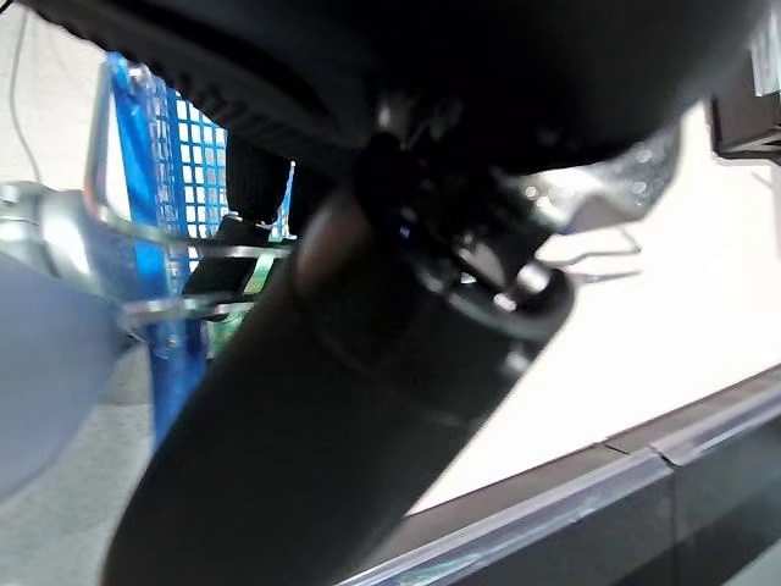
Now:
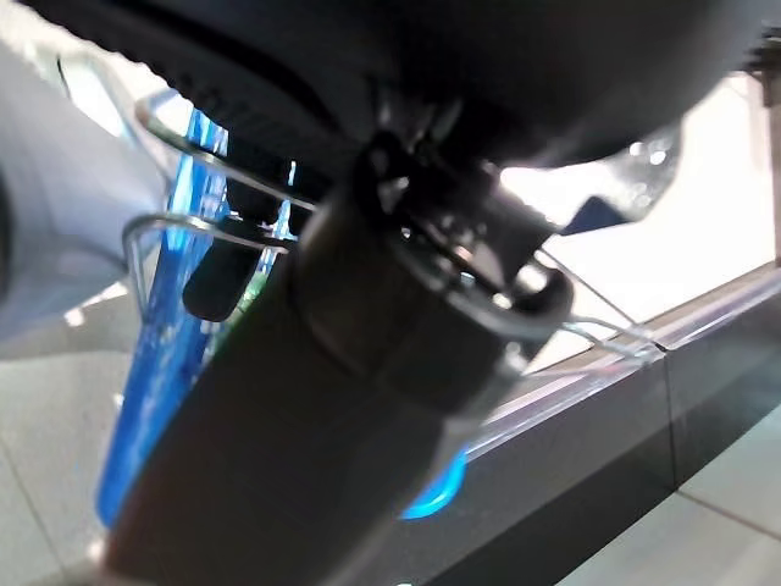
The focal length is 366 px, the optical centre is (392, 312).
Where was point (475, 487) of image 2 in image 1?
out of view
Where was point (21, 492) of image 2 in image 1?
out of view
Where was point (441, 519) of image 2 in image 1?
out of view
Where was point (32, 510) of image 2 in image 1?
out of view
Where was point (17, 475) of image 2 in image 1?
out of view
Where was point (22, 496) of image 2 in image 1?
out of view
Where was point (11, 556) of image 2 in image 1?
out of view
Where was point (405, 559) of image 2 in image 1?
out of view
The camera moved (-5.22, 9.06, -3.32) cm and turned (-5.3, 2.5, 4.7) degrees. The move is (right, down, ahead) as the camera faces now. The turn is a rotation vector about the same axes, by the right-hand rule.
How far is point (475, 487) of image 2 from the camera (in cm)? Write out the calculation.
Match in image 1: out of view, so can't triangulate
Depth ≈ 55.8 cm
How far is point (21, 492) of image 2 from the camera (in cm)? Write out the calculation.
Match in image 1: out of view, so can't triangulate
Depth ≈ 46.1 cm
